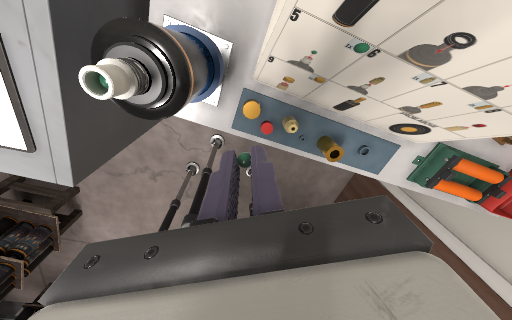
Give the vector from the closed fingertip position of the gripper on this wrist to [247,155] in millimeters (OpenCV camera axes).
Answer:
(2, -2, -8)

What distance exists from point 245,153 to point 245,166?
10 millimetres

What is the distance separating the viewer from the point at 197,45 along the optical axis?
0.804ft

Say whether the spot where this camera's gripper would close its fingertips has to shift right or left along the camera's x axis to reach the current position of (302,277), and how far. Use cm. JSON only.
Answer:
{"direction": "right", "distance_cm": 2.0}

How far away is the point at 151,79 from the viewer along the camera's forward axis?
16.7 cm

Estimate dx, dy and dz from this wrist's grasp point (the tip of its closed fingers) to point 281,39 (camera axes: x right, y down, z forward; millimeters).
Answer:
(41, -150, 80)

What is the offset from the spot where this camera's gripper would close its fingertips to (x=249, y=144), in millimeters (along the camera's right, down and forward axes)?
(-36, -105, 1112)

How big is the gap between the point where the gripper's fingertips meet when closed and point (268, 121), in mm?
259

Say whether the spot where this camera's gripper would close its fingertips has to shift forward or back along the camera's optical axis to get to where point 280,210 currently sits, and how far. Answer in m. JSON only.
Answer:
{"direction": "back", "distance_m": 0.072}

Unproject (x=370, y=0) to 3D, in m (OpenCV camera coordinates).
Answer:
(0.098, -0.136, 0.158)

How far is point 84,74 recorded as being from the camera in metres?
0.12

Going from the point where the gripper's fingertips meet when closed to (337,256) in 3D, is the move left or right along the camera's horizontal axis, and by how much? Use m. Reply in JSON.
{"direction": "right", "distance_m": 0.030}

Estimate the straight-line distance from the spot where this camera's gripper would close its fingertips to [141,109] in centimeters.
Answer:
12.4

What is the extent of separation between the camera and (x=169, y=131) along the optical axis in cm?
119.5

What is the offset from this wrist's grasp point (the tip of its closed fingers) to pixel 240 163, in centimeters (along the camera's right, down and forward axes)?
(-0.3, 0.4, -0.8)

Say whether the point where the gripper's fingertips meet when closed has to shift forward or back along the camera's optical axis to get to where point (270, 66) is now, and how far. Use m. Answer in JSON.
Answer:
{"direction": "forward", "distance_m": 0.145}

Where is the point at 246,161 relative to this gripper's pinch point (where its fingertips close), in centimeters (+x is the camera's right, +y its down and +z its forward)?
(0.1, 0.2, -0.9)

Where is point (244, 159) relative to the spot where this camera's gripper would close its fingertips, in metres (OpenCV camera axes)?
(0.000, 0.001, -0.009)
